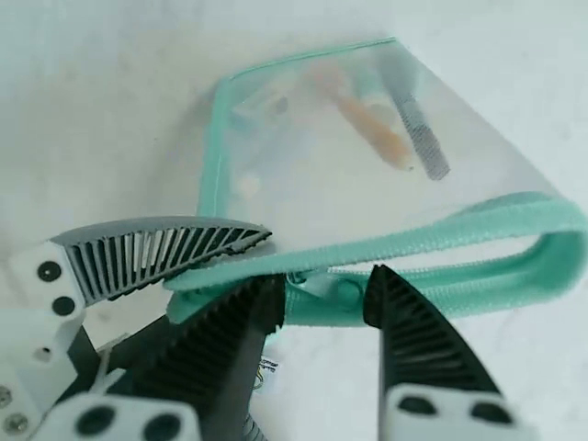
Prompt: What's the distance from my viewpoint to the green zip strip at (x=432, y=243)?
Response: Looks like 0.127 m.

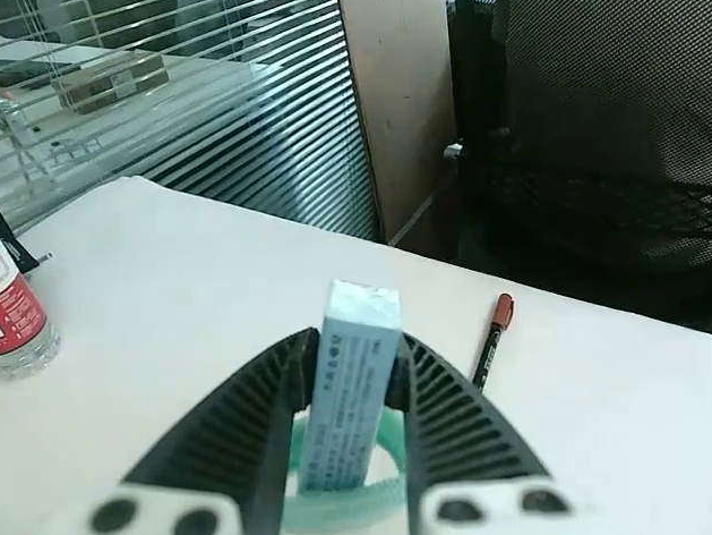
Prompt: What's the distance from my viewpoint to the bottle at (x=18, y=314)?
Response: Looks like 0.420 m.

